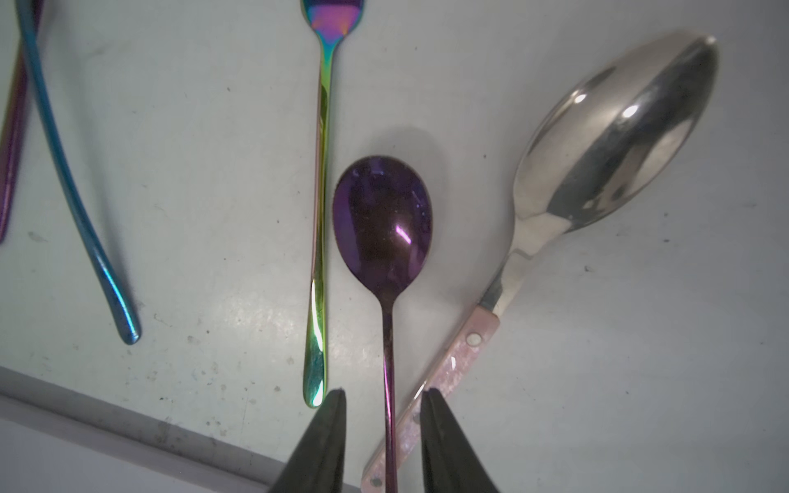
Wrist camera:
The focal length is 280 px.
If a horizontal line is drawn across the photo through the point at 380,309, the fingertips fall below it.
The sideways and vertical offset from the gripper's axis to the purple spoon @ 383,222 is 2 mm to the left and 49 mm up.
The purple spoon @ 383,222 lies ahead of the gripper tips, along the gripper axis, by 34 mm.
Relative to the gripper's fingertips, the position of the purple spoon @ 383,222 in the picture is higher.
